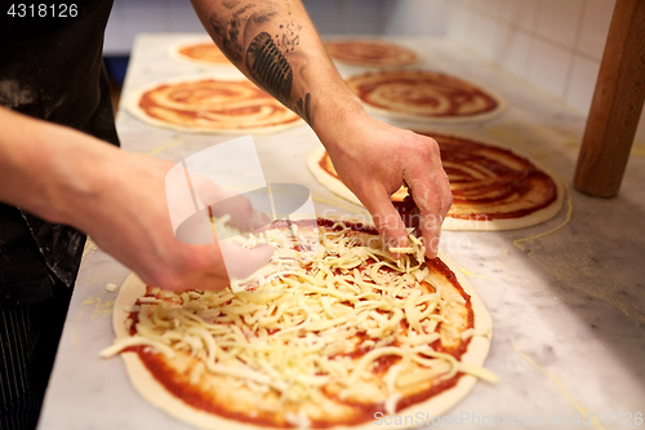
Between the spot at 343,132 and the raw pizza base seen at 449,220, which is nearer the lens?
Answer: the spot at 343,132
the pizza dough seen at 307,340 further from lens than the spot at 72,72
(yes/no)
Answer: no
How long would a straight line from the spot at 52,38 to the pizza dough seen at 307,340 be in centimetres?
Answer: roughly 37.1 centimetres
Compute the depth of the spot at 52,38 in camera coordinates. Give it in centimetres.
Answer: roughly 63.1 centimetres
